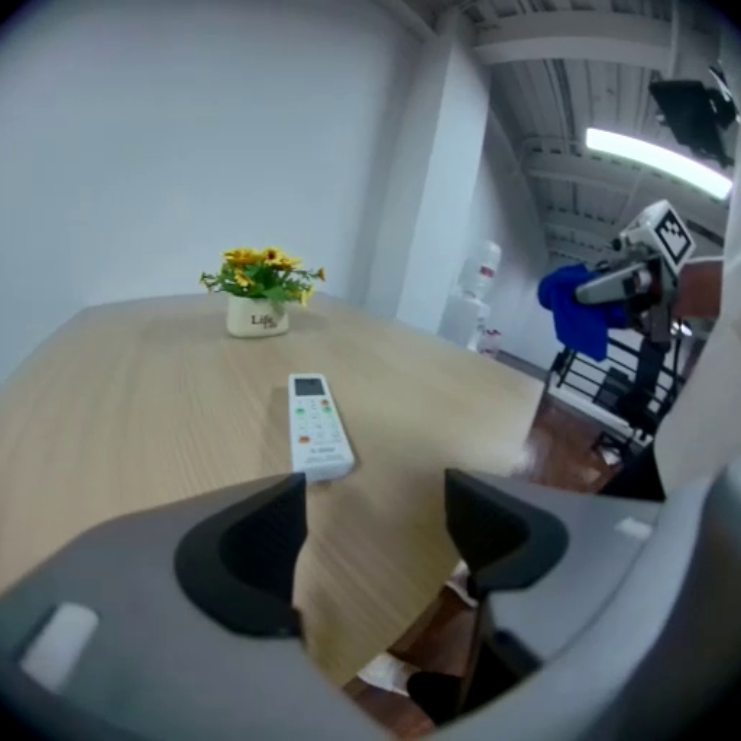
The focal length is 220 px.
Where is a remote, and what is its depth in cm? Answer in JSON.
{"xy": [319, 427], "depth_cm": 17.5}
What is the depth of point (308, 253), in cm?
89.4
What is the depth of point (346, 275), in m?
1.066
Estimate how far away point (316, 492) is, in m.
0.138
